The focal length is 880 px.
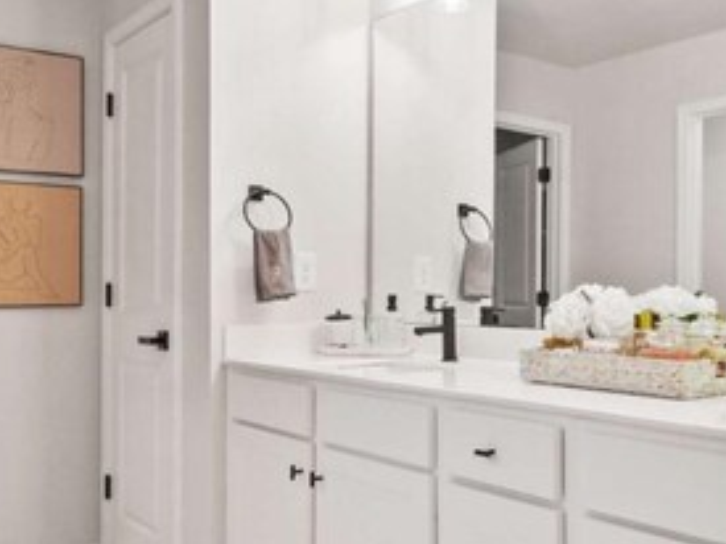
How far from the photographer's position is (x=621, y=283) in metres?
2.23

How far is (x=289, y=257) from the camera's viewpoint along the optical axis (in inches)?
111

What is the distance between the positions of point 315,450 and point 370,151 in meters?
1.20

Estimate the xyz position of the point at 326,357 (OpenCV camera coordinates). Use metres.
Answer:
(-0.11, 0.28, 2.85)

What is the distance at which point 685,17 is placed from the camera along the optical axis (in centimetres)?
208

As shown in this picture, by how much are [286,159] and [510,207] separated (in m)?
0.79

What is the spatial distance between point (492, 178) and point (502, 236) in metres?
0.18

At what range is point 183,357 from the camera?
2.93 m

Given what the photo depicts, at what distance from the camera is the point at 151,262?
10.4 ft

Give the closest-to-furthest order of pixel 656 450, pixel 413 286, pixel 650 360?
pixel 656 450
pixel 650 360
pixel 413 286

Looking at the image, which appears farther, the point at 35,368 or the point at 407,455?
the point at 35,368

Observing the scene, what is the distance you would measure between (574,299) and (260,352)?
1110mm

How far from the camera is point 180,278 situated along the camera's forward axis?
9.60 feet

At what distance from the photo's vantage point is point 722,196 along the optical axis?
1997 mm

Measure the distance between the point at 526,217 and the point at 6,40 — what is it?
2119 mm

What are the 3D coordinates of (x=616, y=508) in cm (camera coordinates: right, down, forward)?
(44, 41, 149)

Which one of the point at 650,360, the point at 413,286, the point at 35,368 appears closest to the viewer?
the point at 650,360

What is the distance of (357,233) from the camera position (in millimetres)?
3069

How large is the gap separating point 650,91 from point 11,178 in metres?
2.36

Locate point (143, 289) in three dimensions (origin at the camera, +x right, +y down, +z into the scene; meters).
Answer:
(-0.77, 0.07, 3.21)

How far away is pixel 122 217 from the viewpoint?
337 cm

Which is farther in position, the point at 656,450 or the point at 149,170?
the point at 149,170

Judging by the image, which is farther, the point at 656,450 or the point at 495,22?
the point at 495,22
